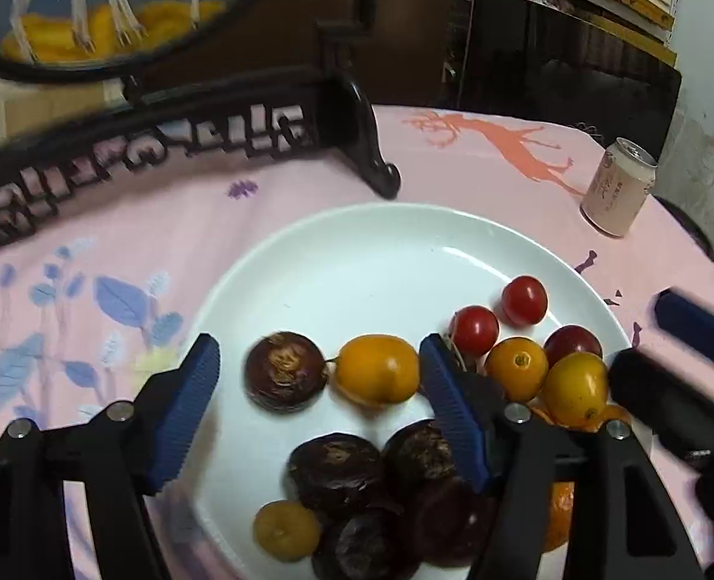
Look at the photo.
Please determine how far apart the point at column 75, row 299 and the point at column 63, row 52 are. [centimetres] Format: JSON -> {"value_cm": 16.4}
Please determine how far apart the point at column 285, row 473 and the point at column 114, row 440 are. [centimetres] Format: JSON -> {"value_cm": 10.3}
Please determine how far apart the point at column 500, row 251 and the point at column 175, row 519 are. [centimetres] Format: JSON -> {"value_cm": 24.9}
